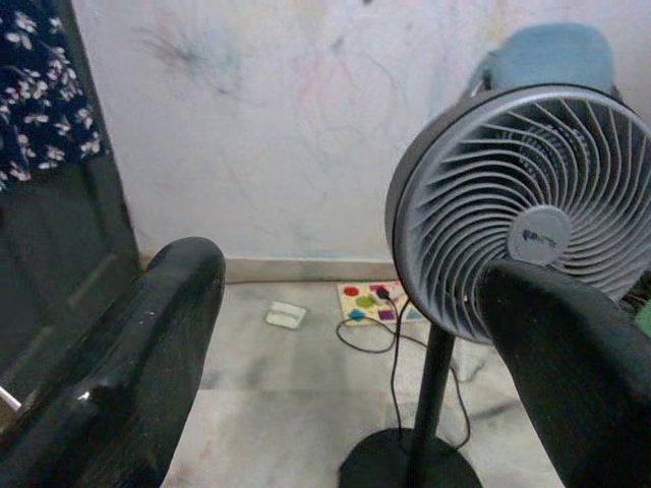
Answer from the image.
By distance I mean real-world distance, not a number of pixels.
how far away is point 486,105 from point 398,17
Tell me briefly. ~78.9 cm
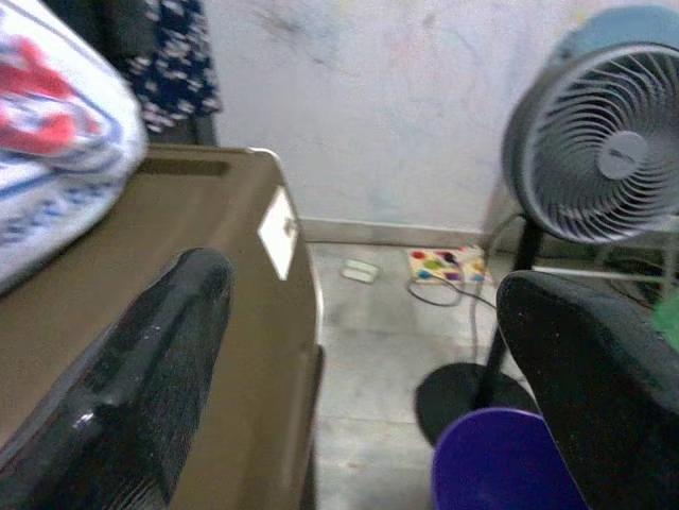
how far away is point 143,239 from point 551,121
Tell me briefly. ~49.2 cm
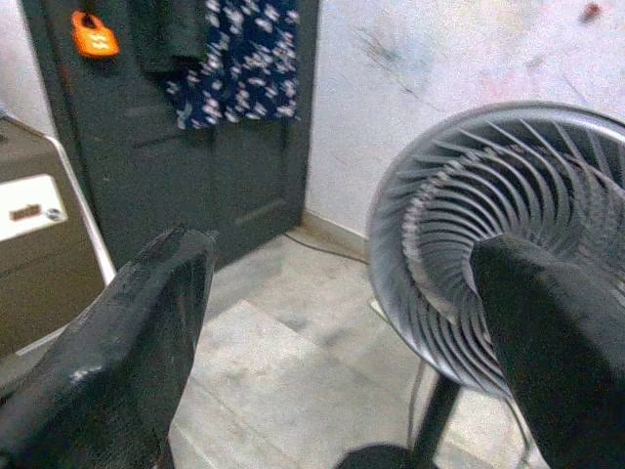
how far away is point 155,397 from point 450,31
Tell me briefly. ~115.8 cm
